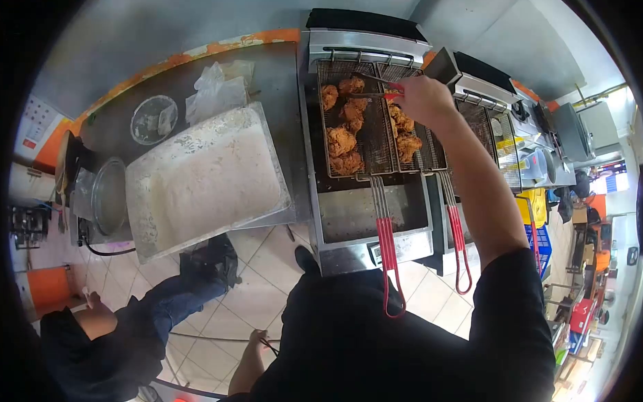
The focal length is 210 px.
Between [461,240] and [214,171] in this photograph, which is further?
[214,171]

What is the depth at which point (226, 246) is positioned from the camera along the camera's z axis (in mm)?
1361

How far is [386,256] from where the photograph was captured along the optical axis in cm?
38.0

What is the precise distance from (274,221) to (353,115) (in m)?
0.41

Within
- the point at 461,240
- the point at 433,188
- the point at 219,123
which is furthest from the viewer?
the point at 433,188

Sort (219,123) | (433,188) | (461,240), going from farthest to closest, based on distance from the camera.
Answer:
(433,188) > (219,123) > (461,240)

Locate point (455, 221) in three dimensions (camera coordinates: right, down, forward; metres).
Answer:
(0.299, 0.044, 0.403)

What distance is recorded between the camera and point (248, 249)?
4.634ft

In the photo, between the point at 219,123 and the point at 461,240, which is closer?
the point at 461,240

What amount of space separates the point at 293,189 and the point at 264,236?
853 mm

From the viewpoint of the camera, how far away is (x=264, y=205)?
0.64 metres

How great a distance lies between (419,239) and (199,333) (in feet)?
6.21

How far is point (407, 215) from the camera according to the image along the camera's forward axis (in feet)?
2.35

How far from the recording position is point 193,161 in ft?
2.09

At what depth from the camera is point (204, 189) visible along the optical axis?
64.3 centimetres

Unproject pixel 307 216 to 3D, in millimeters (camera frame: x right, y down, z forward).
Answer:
(-45, 48, 665)

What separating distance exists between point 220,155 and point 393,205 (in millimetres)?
639

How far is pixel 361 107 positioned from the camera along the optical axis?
0.57 meters

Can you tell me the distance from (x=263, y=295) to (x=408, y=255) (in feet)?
3.81

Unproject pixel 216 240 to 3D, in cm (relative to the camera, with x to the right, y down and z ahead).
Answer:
(-73.6, 27.0, 133.5)

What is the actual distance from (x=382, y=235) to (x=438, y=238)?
1.299 ft

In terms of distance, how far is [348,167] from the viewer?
0.58 m
